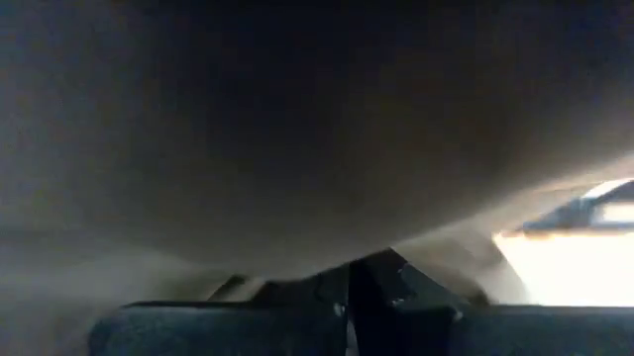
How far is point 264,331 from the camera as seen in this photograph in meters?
0.035

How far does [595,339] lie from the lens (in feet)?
0.118

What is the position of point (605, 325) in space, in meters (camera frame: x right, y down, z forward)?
(0.032, 0.016, 0.035)

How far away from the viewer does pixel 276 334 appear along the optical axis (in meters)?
0.035

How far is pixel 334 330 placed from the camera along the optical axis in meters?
0.036

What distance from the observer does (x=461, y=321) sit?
0.038 meters

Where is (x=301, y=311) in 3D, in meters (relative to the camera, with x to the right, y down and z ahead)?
(-0.002, 0.014, 0.034)

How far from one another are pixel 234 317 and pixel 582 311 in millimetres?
38

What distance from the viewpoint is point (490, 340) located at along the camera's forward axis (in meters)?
0.036

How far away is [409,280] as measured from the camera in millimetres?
66

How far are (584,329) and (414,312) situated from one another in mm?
23

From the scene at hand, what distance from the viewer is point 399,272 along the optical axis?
2.73 inches

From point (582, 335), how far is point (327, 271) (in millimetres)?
45

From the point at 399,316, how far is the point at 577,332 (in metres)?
0.027

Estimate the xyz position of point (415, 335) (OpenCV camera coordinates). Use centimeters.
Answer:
(1.5, 2.5, 5.1)

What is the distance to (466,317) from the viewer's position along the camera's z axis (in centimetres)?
3.7
